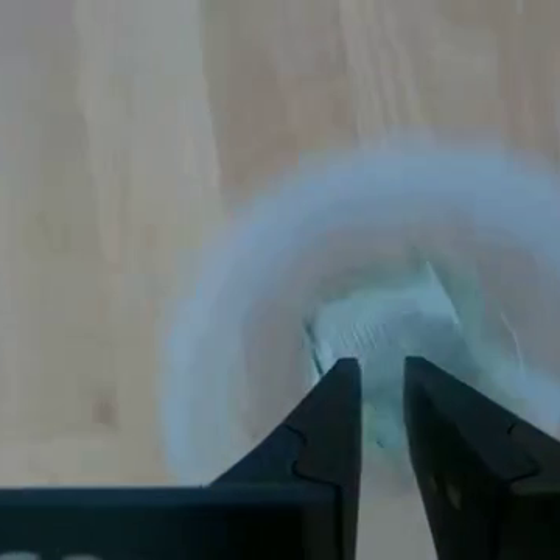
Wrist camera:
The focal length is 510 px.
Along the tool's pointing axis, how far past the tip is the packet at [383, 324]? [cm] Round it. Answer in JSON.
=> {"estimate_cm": 4}
